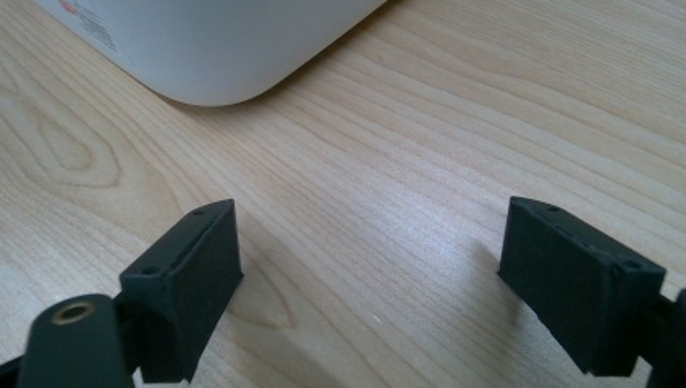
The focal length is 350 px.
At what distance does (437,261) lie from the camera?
0.356ft

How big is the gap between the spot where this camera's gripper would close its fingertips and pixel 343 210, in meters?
0.009

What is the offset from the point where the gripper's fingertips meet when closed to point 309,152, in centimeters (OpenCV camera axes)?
(-2.1, -2.1, 1.6)

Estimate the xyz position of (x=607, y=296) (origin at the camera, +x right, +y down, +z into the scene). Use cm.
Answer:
(4.6, 1.8, 6.1)

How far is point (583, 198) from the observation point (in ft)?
0.391

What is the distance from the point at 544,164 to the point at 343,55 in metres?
0.092

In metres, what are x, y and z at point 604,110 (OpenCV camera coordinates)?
(0.104, -0.033, 0.138)

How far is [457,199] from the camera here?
0.390 feet

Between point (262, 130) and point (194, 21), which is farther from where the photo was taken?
point (262, 130)

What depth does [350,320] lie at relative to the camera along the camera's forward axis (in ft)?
0.328

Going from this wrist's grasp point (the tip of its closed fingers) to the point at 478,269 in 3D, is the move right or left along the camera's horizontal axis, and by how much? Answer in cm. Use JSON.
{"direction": "right", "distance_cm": 3.3}

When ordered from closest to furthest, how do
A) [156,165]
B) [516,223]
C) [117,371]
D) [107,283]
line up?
[117,371] < [516,223] < [107,283] < [156,165]

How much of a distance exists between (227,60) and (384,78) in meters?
0.065

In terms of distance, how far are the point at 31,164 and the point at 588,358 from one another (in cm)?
17.4

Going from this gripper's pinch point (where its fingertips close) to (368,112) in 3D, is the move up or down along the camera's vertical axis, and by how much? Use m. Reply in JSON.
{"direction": "up", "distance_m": 0.038}

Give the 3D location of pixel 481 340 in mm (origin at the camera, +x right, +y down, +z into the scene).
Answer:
(39, 41, 97)

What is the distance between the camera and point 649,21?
165mm

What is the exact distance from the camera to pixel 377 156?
128mm

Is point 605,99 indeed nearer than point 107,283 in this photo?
No

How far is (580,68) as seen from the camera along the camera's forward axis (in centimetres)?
15.0

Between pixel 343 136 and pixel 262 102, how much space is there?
3.6 cm

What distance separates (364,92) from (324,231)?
0.205 feet

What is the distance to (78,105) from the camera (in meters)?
0.139

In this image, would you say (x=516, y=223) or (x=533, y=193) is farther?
(x=533, y=193)

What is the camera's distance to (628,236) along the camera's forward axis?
112 mm

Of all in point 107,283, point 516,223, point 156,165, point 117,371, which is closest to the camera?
point 117,371
